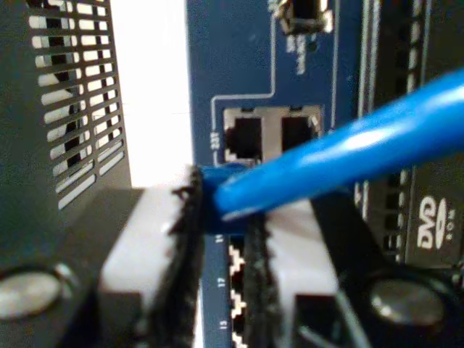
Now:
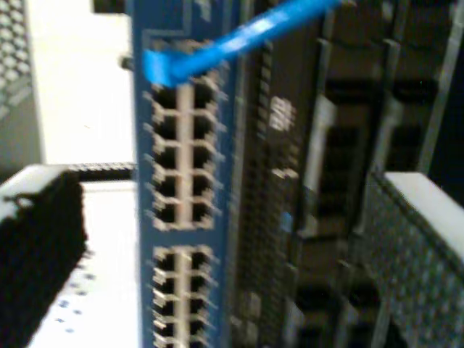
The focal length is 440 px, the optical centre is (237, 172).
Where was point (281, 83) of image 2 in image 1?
[430, 168]
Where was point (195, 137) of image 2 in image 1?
hidden
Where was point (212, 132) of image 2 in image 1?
hidden
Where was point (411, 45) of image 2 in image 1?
out of view
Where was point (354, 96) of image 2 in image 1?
out of view
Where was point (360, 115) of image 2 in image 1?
out of view
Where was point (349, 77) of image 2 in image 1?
out of view
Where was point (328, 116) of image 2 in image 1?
out of view
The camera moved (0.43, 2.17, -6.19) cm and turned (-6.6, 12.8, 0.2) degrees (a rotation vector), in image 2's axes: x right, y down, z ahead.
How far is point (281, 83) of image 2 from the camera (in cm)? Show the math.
In image 1: (430, 168)
Lens distortion: small
With the camera's turn undone = (430, 168) rotated by (6.6, -12.8, -0.2) degrees = (322, 118)
Disparity in x = 322 − 281 = 41 px
Pixels from centre = 322 − 237 = 85 px
Depth = (focal length × move right − pixels from centre × move ahead) ÷ disparity = (440 × 0.43 − 85 × (-6.19)) ÷ 41 = (189.2 − (-526.15)) ÷ 41 = 715.35 ÷ 41 = 17.4 cm
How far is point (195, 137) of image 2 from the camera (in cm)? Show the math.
In image 1: hidden, so can't triangulate
Estimated depth ≈ 19.4 cm
